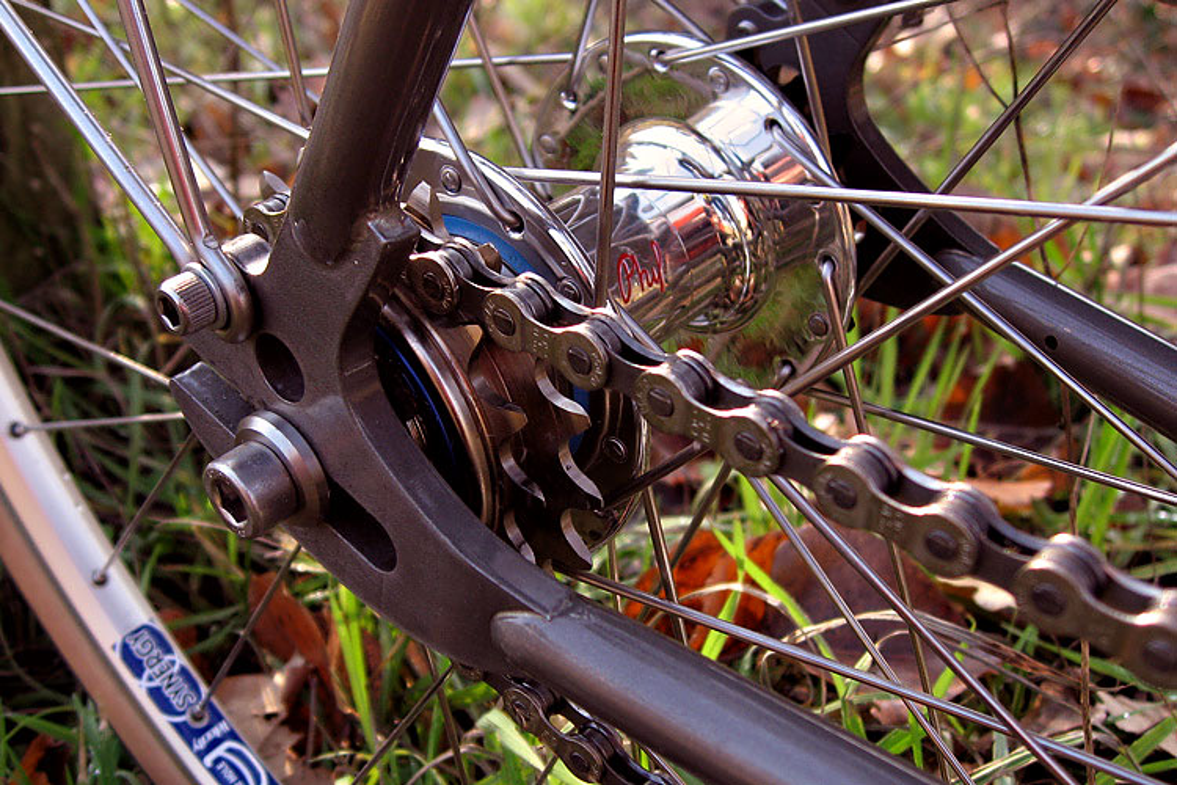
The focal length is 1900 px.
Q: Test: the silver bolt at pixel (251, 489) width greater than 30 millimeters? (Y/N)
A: N
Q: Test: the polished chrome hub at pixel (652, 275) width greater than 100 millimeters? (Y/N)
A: N
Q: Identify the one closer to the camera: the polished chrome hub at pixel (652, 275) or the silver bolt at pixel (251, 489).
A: silver bolt
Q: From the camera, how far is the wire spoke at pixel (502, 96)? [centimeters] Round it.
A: 37
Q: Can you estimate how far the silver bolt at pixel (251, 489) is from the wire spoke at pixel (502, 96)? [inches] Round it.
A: 5
